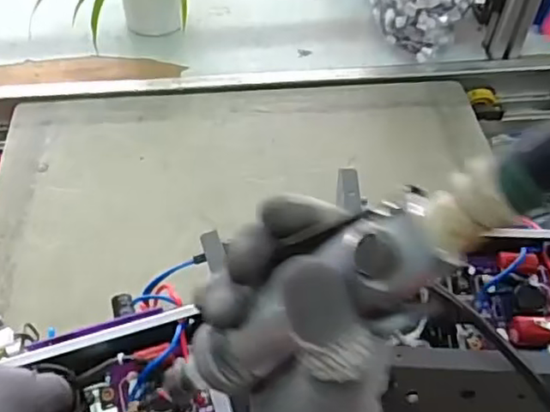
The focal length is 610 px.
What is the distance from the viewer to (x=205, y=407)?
0.436 metres

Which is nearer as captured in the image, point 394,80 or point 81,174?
point 81,174

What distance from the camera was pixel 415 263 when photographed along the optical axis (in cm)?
24.7

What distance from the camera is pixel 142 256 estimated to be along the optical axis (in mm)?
649

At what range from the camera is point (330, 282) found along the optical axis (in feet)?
0.829

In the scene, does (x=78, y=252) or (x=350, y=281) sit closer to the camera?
(x=350, y=281)

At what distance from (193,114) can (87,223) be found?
0.644 ft

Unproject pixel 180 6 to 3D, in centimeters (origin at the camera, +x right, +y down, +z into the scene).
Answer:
(-13.1, -27.8, 82.1)

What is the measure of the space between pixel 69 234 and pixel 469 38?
597 millimetres

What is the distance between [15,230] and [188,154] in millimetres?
215

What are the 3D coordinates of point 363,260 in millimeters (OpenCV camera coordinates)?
(35, 22, 253)

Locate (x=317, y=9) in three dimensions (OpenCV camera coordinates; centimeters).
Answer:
(6.4, -29.7, 90.2)

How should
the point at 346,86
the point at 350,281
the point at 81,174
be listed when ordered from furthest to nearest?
the point at 346,86 → the point at 81,174 → the point at 350,281

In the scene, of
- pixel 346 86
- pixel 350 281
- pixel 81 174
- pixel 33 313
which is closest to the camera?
pixel 350 281

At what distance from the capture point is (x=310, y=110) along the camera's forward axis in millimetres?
786

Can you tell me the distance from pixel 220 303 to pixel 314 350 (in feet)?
0.197

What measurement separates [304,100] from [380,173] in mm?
155

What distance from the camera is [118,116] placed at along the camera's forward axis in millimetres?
768

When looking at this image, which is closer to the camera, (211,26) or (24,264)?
(24,264)

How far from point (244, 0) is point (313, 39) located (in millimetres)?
153

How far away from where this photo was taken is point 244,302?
292 mm

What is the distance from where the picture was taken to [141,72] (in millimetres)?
821

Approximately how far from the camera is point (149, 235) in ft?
2.183
